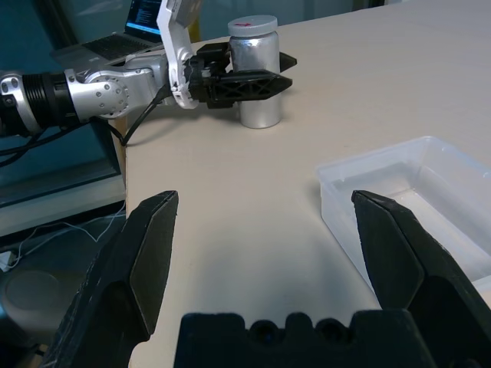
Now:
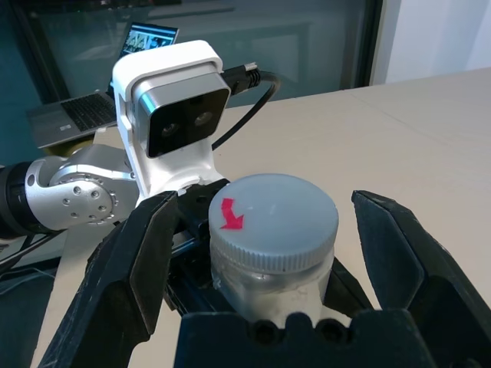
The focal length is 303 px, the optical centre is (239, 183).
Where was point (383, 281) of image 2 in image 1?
on the gripper
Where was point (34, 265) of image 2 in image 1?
[65, 220]
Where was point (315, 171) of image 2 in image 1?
[343, 66]
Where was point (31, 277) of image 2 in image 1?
[63, 231]
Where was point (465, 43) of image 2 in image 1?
out of view
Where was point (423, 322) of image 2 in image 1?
on the gripper
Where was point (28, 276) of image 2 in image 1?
[60, 231]
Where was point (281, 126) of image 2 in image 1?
[304, 40]
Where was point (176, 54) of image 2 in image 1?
out of view
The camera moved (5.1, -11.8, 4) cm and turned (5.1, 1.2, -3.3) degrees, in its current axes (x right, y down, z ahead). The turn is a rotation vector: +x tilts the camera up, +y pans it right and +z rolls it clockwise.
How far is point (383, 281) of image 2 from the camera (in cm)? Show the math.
In image 1: it moves with the camera, so can't triangulate
Estimated depth ~ 9.7 cm
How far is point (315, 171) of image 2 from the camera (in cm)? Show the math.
In image 1: (343, 66)
Lens distortion: small
Without the rotation = (343, 66) rotated by (-5.1, -1.2, 3.3) degrees = (339, 102)
Shift in y = 102 - 171 = -69 px
Pixels from centre = 102 - 183 = -81 px
Depth = (focal length * move down - pixels from centre * move ahead) / shift = (303 * (-11.8) - (-81) * 4) / (-69) = (-3575.4 - (-324)) / (-69) = -3251.4 / (-69) = 47.1 cm
